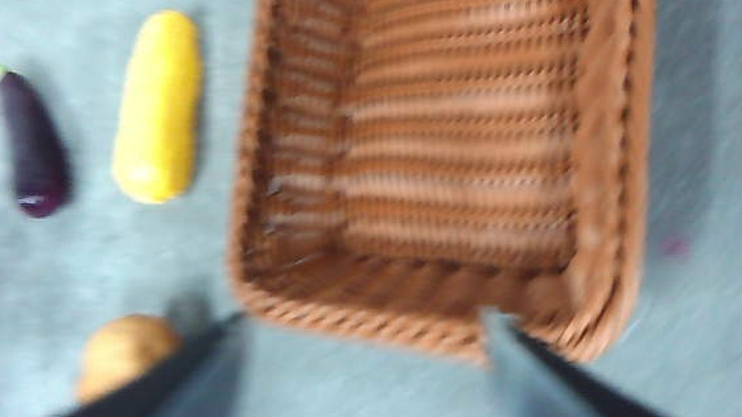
Does the hand's line of travel pass the basket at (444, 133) at a distance of 50 mm or less? Reply YES or NO.
YES.
Do we move right or left to line up with the yellow vegetable at (153, 143)? Reply in plain English.
Relative to my fingers, the yellow vegetable at (153, 143) is on my left.
How far does the hand have to reach forward to get level with the yellow vegetable at (153, 143)? I need it in millimeters. Reply in plain English.
The along-axis distance from the fingertips to the yellow vegetable at (153, 143) works out to 258 mm.
